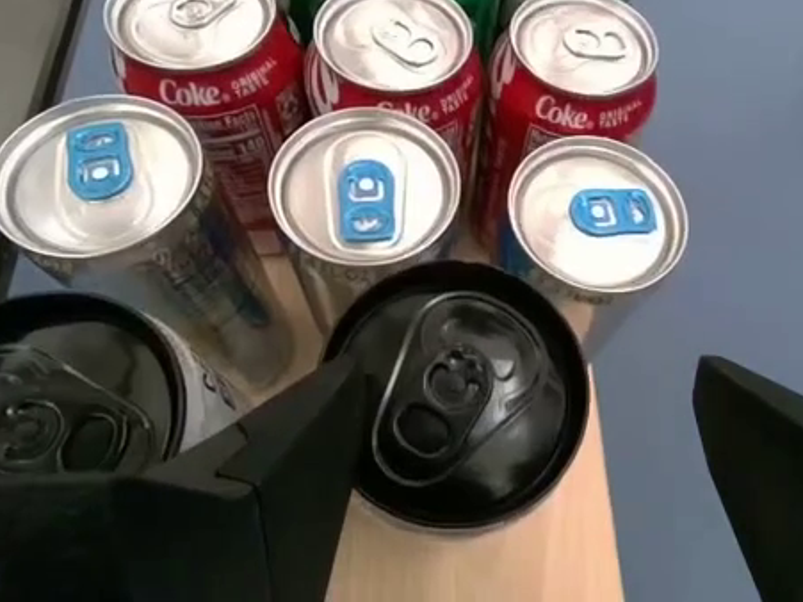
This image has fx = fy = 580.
Ignoring sideways offset, the black can at [454, 394] is ahead of the fingertips along the approach axis by 1.0 centimetres.
The black can at [454, 394] lies to the gripper's left.
